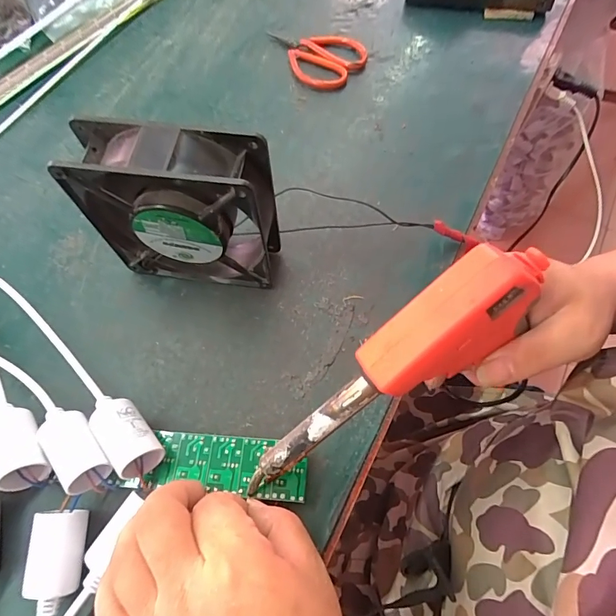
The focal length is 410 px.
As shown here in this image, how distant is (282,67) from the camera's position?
44.7cm

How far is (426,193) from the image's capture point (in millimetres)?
371

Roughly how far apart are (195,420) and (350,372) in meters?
0.115

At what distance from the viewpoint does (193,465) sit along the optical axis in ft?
0.816

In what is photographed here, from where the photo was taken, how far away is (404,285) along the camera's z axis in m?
0.332

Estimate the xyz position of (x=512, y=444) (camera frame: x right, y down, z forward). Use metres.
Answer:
(0.150, 0.101, 0.300)

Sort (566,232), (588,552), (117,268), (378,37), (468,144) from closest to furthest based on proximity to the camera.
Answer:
(588,552) < (117,268) < (468,144) < (378,37) < (566,232)

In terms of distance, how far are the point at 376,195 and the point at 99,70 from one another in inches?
13.47

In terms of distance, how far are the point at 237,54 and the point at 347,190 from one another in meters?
0.227

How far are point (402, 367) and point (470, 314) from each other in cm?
3.7

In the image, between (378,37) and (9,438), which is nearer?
(9,438)

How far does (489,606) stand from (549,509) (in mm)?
69

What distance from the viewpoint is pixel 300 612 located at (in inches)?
6.46

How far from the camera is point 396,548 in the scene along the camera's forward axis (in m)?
0.349

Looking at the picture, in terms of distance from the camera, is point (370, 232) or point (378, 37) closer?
point (370, 232)

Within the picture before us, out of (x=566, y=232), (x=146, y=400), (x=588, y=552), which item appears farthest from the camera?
(x=566, y=232)

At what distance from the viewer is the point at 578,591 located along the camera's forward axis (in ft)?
0.571

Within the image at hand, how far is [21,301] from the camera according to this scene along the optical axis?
293 millimetres

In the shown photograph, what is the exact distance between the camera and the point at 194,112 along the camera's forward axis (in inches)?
16.67

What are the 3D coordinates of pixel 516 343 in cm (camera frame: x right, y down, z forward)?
(11.4, 2.0, 22.6)

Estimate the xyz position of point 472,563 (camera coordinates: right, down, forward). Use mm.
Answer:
(106, 166, 258)

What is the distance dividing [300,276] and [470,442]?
8.26 inches

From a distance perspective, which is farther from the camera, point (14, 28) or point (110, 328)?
point (14, 28)
